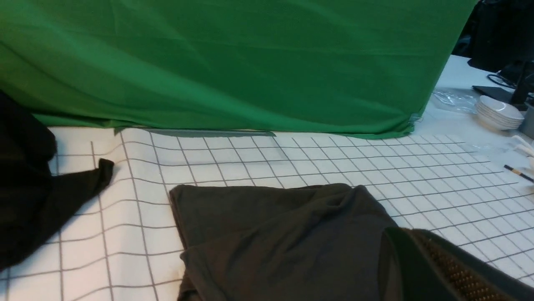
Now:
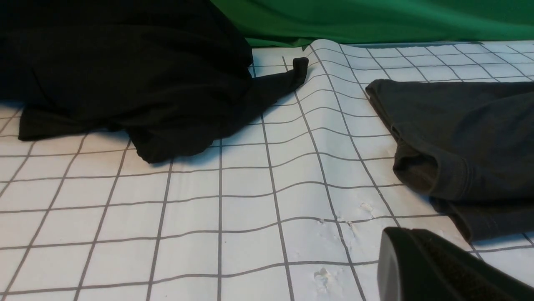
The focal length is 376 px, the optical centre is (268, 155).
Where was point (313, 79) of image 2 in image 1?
[118, 184]
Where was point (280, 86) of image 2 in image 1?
[83, 191]
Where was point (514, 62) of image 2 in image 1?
[293, 159]
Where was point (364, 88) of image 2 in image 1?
[168, 191]
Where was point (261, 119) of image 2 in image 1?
[58, 236]
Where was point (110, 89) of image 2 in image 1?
out of view
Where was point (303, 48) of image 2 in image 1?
[114, 131]
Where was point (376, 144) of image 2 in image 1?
[169, 264]
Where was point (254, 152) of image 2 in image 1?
[46, 283]
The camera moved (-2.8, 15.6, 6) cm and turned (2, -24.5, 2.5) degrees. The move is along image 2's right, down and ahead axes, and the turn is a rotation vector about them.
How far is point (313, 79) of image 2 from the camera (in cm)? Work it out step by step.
Match in image 1: (118, 184)
Lens distortion: small
Without the rotation = (118, 184) rotated by (-2, 24.5, -2.5) degrees = (287, 198)
Parallax in y = 198 − 79 = 119 px
Pixels from centre = 198 − 155 = 43 px
Depth = (focal length × move down − pixels from centre × move ahead) ÷ parallax = (376 × 15.6 − 43 × 6) ÷ 119 = (5865.6 − 258) ÷ 119 = 5607.6 ÷ 119 = 47.1 cm
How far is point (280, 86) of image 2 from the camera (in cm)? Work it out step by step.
Match in image 1: (83, 191)
Lens distortion: small
Without the rotation = (83, 191) rotated by (-2, 24.5, -2.5) degrees = (258, 204)
Parallax in y = 204 − 86 = 118 px
Pixels from centre = 204 − 155 = 49 px
Depth = (focal length × move down − pixels from centre × move ahead) ÷ parallax = (376 × 15.6 − 49 × 6) ÷ 118 = (5865.6 − 294) ÷ 118 = 5571.6 ÷ 118 = 47.2 cm
